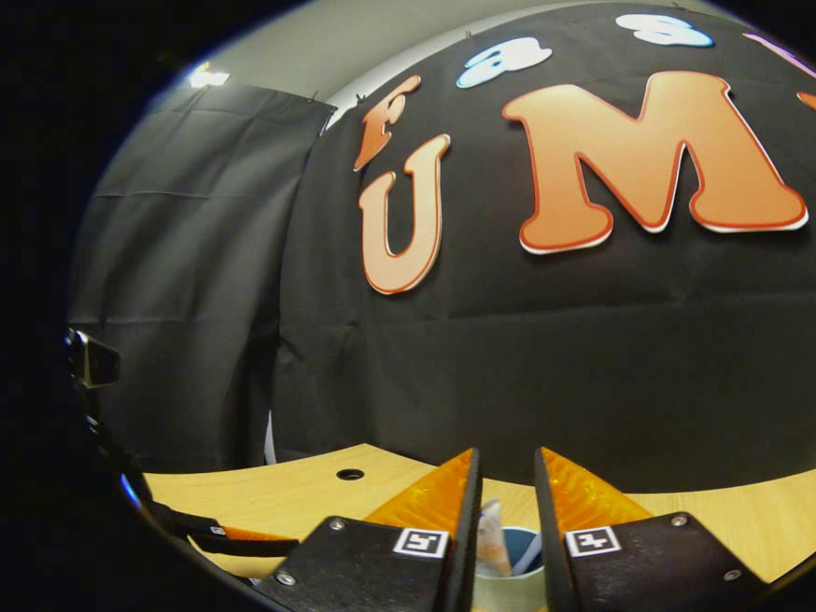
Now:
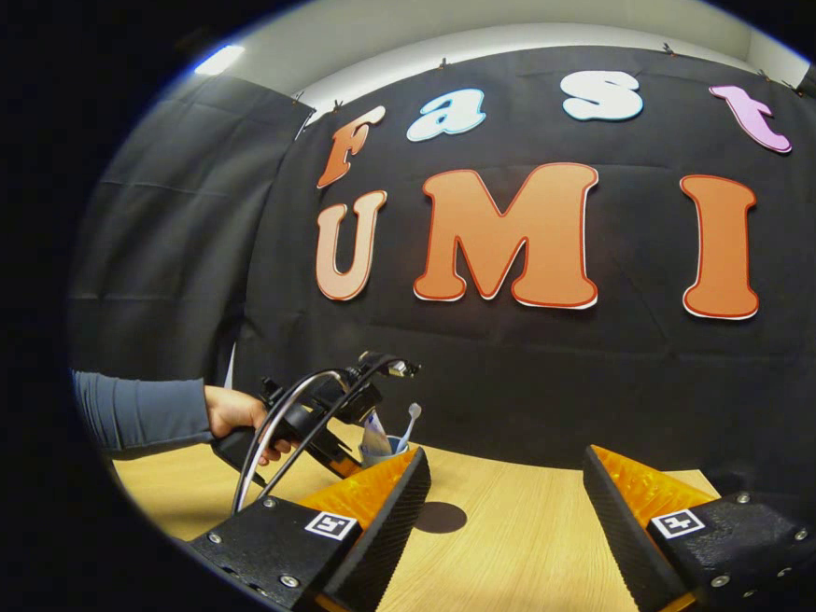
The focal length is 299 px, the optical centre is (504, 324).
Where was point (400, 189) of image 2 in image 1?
[467, 130]
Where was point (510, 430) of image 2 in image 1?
[708, 453]
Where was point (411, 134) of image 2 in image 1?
[462, 83]
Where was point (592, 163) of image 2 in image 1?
[710, 73]
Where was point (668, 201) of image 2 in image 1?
[801, 112]
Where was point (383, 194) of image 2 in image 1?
[443, 138]
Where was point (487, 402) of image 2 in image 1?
[676, 414]
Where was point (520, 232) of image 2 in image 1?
[674, 136]
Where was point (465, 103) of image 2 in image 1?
[518, 47]
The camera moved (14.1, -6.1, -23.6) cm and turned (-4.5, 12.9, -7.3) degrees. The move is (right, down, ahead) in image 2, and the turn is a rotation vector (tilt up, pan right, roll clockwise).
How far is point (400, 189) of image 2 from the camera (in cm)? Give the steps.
In image 1: (467, 130)
Lens distortion: too large to triangulate
Depth by eye ~ 58.3 cm
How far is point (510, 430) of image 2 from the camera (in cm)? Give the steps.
In image 1: (708, 453)
Lens distortion: too large to triangulate
Depth by eye ~ 55.1 cm
